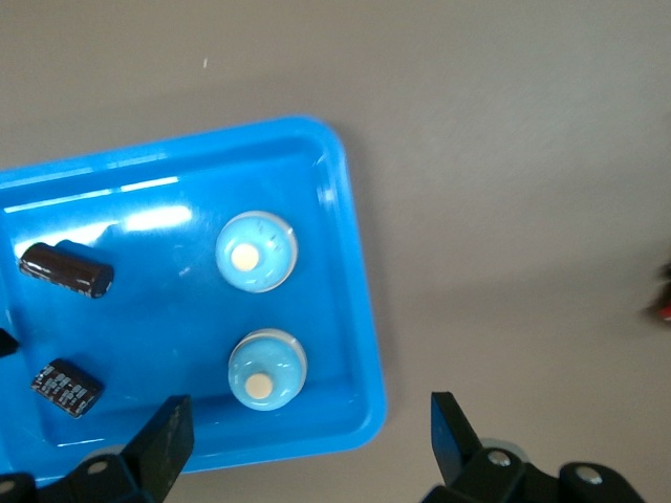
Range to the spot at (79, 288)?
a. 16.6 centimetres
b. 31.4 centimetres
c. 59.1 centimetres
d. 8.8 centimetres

b

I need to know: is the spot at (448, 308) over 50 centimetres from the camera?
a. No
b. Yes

a

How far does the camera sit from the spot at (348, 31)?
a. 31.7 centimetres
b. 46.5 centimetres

a

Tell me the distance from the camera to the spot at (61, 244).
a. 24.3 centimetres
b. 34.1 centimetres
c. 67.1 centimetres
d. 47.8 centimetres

b

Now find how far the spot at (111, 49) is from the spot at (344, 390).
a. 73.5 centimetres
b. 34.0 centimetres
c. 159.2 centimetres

b

